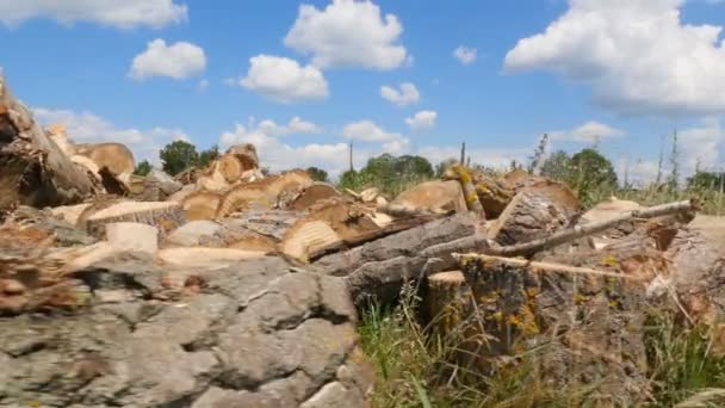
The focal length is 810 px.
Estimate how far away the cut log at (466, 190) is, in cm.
577.5
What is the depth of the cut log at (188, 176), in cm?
896.1
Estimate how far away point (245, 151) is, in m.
8.742
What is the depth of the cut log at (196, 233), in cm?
480.5
